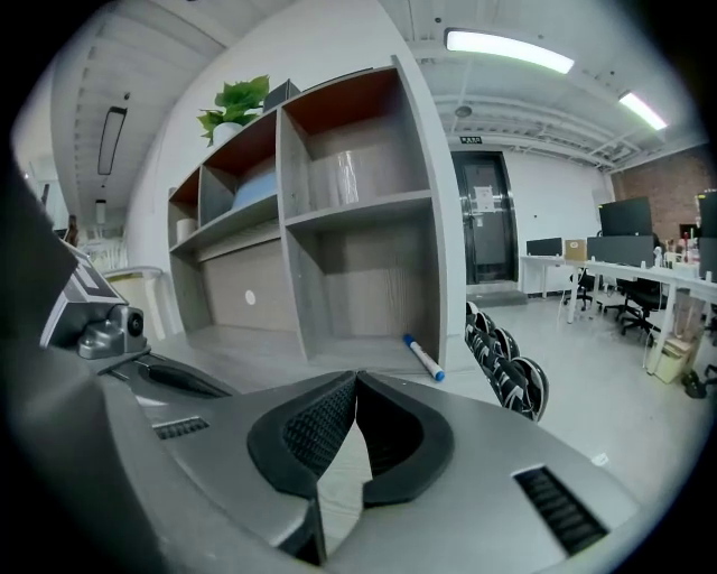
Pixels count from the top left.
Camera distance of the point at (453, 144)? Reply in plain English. I'd estimate 210.3 cm.
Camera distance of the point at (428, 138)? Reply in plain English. I'd estimate 28.4 cm.
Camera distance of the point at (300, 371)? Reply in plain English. I'd estimate 28.4 cm.
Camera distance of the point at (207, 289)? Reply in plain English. I'd estimate 57.9 cm.
